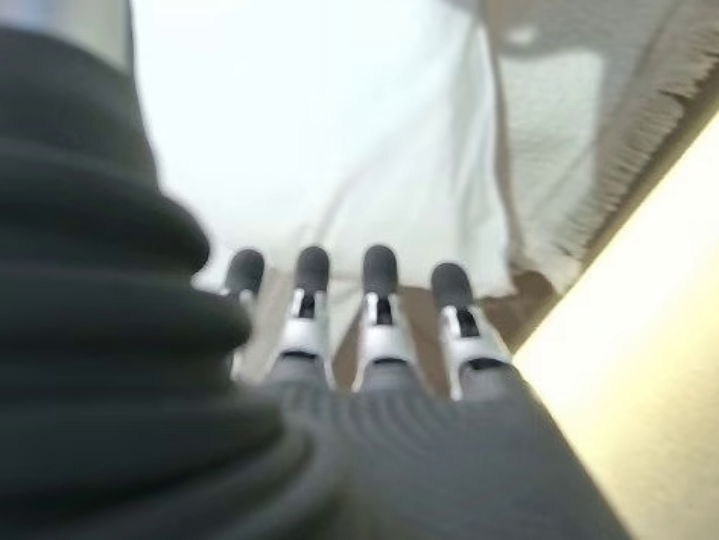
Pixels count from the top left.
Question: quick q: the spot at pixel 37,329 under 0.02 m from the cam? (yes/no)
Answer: no

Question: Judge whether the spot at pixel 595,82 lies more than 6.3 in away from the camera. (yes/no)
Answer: yes

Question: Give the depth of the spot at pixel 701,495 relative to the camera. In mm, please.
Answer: about 535 mm

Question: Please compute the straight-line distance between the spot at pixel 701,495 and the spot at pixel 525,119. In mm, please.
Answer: about 460 mm

